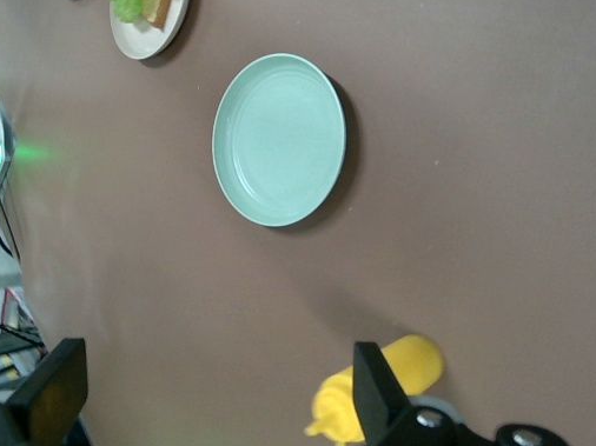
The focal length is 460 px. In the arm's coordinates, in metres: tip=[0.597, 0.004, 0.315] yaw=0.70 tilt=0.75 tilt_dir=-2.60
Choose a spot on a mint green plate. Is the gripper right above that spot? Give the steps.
Mint green plate: pixel (278, 142)
Spot straight below the gripper: (483, 249)
Error right in the picture ~ -0.226 m
Error up in the picture ~ 0.107 m
Picture right, in the arm's axes = (cos(yaw), sin(yaw)) = (cos(0.70), sin(0.70)) = (0.765, 0.644)
Picture up, in the arm's axes = (-sin(yaw), cos(yaw)) = (-0.644, 0.765)
Move = error right * picture right + error up * picture up = -0.226 * (0.765, 0.644) + 0.107 * (-0.644, 0.765) = (-0.242, -0.064) m
New position = tip + move = (0.597, 0.004) + (-0.242, -0.064) = (0.355, -0.060) m
Length of the move = sqrt((-0.242)**2 + (-0.064)**2) = 0.250 m
Lined up (within 0.02 m)? 0.250 >= 0.02, so no
